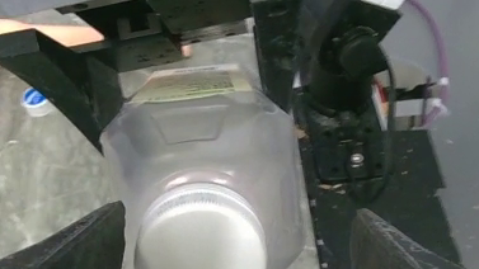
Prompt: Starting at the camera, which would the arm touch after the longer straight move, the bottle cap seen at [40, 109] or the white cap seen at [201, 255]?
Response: the bottle cap

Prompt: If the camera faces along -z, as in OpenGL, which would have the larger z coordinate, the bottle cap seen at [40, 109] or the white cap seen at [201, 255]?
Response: the white cap

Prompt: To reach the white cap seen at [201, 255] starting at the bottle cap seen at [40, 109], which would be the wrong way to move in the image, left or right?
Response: left

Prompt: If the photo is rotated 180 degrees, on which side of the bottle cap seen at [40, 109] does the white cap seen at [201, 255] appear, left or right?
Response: left

